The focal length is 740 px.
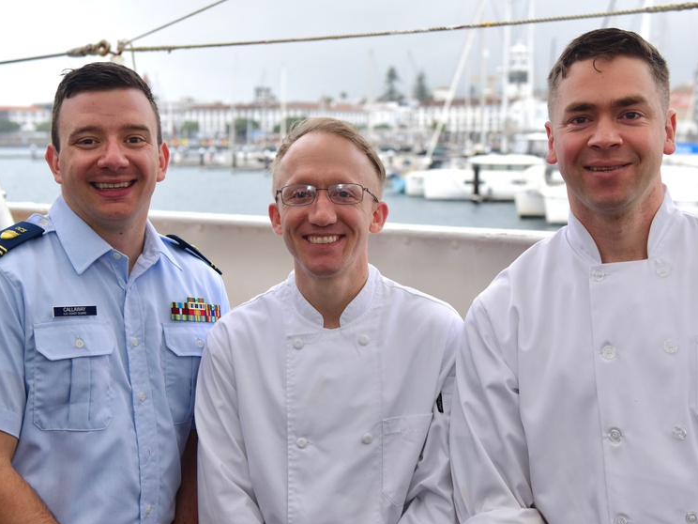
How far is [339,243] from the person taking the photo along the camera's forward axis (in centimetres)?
186

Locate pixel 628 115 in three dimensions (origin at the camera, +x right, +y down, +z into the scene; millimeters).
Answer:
(629, -329, 1669)

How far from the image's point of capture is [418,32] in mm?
3016

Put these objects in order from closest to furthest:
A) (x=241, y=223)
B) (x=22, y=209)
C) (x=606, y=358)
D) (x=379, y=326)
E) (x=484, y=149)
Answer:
(x=606, y=358)
(x=379, y=326)
(x=241, y=223)
(x=22, y=209)
(x=484, y=149)

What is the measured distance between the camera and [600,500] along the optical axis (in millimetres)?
1590

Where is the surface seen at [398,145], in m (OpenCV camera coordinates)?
(3.32, -7.85, 50.04)

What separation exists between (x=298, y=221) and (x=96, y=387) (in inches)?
25.2

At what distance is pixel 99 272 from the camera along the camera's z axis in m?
1.94

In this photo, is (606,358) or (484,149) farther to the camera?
(484,149)

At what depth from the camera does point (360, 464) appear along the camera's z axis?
1.83 meters

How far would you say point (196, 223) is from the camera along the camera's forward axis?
12.5ft

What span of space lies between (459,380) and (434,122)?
149ft

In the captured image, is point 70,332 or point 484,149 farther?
point 484,149

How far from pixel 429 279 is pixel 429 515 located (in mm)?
1609

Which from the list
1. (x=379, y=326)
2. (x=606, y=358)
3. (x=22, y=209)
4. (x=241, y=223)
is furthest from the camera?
(x=22, y=209)

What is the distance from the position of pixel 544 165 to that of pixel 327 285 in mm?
28133

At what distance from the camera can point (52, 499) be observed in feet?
5.81

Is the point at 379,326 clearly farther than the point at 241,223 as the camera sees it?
No

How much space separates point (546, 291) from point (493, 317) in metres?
0.14

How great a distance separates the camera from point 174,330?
2023 mm

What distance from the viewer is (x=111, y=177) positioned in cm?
190

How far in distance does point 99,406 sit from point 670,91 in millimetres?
1558

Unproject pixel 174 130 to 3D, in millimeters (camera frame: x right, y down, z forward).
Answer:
(-11162, -8454, 47992)
